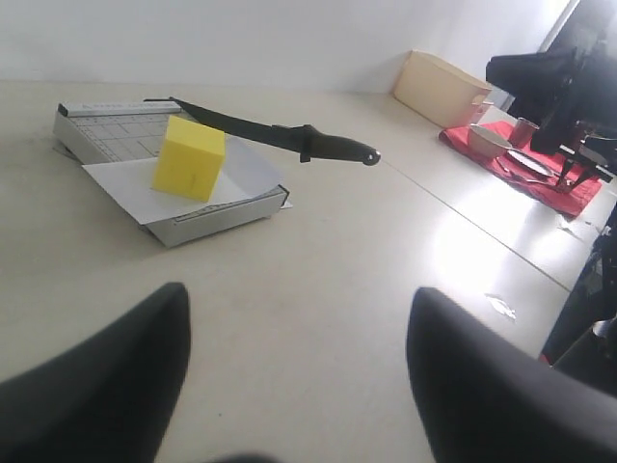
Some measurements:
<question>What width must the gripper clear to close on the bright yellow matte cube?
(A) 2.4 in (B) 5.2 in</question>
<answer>A</answer>
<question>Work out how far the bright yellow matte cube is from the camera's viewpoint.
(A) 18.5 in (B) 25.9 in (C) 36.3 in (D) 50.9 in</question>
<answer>A</answer>
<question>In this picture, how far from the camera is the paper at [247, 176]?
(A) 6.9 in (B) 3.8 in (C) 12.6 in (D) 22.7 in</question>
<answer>D</answer>
